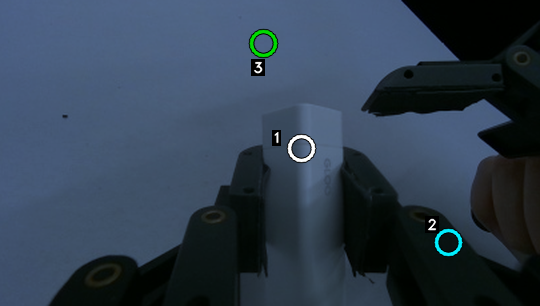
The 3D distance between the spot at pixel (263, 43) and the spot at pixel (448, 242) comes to 8.3 in.
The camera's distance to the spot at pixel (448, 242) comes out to 2.3 in.
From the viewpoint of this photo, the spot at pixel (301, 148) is 3.4 in away.
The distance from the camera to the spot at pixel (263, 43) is 9.2 in.
